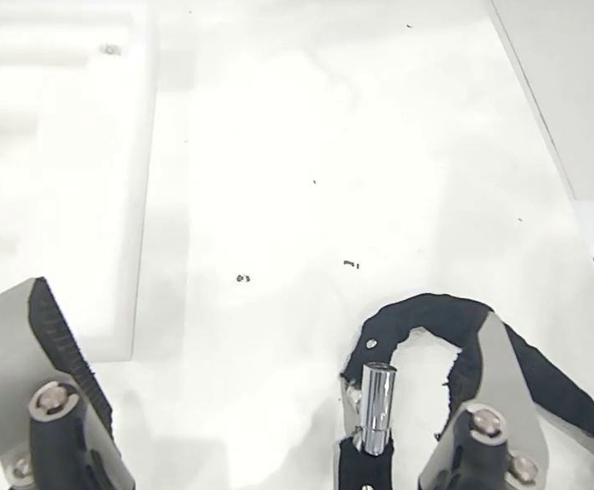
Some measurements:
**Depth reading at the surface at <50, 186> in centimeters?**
approximately 26.5 cm

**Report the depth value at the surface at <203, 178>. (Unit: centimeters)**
approximately 31.8 cm

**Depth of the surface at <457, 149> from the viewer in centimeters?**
approximately 37.7 cm

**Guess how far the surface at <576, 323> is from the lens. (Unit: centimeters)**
approximately 30.2 cm

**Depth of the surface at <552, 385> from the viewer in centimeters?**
approximately 25.5 cm

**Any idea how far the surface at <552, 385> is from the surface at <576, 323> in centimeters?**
approximately 7.3 cm

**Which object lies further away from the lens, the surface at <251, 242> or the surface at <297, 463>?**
the surface at <251, 242>

